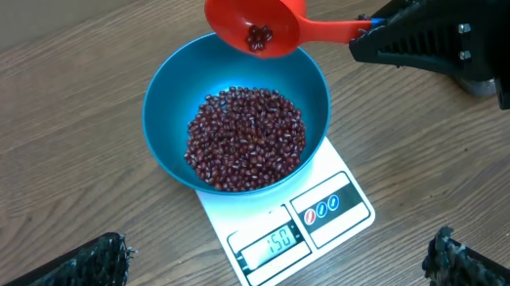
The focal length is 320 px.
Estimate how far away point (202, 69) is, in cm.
33.6
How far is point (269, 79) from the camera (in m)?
0.354
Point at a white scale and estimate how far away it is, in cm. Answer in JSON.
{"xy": [281, 225], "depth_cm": 32.1}
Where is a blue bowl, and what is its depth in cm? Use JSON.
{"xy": [207, 66], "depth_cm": 33.7}
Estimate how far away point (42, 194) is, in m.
0.354
